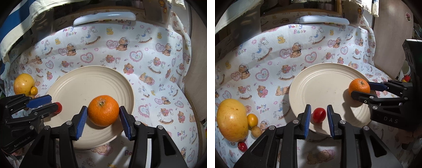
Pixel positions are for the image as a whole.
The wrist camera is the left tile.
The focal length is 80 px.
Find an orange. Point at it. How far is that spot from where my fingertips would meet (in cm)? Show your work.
Where the fingertips would meet: pixel (104, 109), depth ≈ 12.9 cm
Orange: pixel (103, 111), depth ≈ 10.3 cm
Ahead = object depth − fingertip depth = 10.3 − 12.9 = -2.6 cm
Right of the fingertips ≈ -0.1 cm
Down from the fingertips ≈ -0.4 cm
Total distance = √(ahead² + right² + down²) = √((-2.6)² + (-0.1)² + (-0.4)²) = 2.6 cm
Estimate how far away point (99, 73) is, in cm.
20.4
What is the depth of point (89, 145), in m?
0.089
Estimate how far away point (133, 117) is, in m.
0.091
